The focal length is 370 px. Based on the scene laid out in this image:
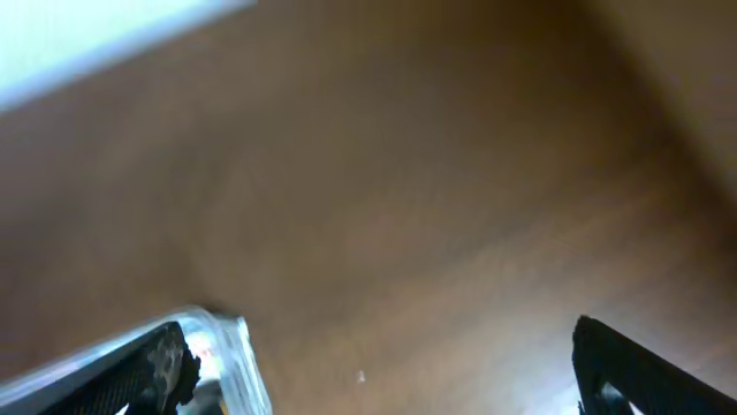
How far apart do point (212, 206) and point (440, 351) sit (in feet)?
0.966

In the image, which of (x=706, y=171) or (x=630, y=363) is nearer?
(x=630, y=363)

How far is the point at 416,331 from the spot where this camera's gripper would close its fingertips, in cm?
30.7

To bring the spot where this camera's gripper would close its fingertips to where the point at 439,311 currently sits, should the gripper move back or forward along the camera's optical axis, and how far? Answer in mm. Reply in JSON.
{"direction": "forward", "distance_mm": 291}

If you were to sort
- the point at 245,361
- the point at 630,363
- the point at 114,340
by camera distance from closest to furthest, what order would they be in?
the point at 630,363 < the point at 245,361 < the point at 114,340

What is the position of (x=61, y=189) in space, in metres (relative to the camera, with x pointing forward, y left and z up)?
(0.444, 0.364, 0.020)

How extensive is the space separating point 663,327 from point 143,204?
574mm

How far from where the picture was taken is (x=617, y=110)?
42.6 centimetres

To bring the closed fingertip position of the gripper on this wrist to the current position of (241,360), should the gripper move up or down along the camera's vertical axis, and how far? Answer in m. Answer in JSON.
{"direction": "down", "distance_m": 0.108}

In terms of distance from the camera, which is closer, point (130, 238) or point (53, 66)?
point (130, 238)

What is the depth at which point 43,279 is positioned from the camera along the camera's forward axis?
1.376ft

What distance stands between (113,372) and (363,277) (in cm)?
33.7

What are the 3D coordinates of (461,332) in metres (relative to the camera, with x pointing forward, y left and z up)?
(0.380, -0.098, -0.129)

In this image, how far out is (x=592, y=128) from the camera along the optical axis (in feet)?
1.386

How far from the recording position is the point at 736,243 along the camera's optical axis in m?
0.384

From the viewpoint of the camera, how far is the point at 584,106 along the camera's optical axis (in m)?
0.429

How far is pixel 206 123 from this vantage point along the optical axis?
1.485 ft

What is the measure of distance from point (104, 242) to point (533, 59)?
549 millimetres

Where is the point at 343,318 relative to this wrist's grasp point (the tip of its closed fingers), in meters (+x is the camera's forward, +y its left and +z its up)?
(0.295, 0.022, -0.083)

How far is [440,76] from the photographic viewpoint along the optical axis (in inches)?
17.67

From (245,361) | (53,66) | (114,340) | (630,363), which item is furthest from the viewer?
(53,66)

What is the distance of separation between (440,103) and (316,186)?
0.576 feet

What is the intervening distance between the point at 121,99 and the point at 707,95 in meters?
0.686

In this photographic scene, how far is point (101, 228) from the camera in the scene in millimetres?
429

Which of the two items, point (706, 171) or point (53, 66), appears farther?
point (53, 66)

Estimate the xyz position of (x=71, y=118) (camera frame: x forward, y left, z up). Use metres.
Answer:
(0.465, 0.369, 0.111)

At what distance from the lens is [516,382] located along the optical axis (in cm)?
36.6
